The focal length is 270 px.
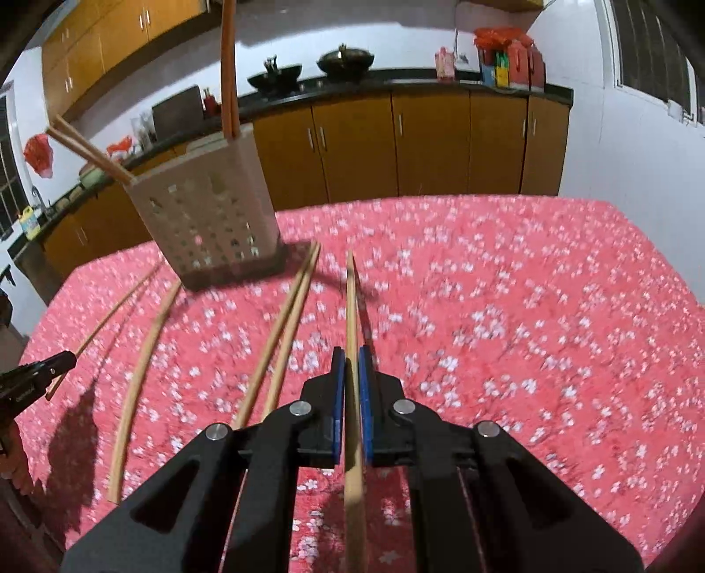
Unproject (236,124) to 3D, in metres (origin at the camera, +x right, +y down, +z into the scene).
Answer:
(-0.088, -0.123, 0.167)

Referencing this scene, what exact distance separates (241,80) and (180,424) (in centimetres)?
193.6

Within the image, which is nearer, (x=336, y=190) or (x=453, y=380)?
(x=453, y=380)

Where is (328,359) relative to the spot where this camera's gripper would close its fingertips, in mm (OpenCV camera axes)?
(-19, 16, 63)

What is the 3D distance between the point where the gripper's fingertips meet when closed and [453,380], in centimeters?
8.0

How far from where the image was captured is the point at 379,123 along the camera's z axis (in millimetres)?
1138

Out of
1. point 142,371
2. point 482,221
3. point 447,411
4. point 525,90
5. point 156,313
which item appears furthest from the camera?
point 525,90

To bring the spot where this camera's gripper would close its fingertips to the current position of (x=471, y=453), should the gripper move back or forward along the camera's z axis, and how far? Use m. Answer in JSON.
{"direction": "back", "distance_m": 0.071}

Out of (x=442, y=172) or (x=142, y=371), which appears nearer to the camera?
(x=142, y=371)

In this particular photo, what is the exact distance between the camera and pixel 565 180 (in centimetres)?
128.5

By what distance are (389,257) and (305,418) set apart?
217mm

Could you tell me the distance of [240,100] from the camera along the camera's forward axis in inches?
54.08

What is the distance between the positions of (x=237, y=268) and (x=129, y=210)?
1678 mm

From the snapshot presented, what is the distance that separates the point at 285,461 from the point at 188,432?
15.8cm

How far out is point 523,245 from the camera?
0.862 feet

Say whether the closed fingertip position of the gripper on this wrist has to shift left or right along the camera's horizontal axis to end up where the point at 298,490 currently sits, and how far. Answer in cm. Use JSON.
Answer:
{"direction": "left", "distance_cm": 3.2}

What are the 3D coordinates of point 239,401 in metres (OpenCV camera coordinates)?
(-0.081, 0.083, 0.172)

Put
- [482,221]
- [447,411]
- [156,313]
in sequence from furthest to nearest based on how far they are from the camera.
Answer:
[482,221], [156,313], [447,411]

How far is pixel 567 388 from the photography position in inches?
5.46

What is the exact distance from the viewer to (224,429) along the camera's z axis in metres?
0.063

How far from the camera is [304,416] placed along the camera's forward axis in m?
0.071

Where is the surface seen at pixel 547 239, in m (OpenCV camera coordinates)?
(0.237, -0.057, 0.266)

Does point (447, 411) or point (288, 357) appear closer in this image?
point (447, 411)

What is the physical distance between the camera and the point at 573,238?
264mm

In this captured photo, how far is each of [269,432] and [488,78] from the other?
2.010m

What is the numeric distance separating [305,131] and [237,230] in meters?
1.143

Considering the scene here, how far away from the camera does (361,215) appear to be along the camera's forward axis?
34.1cm
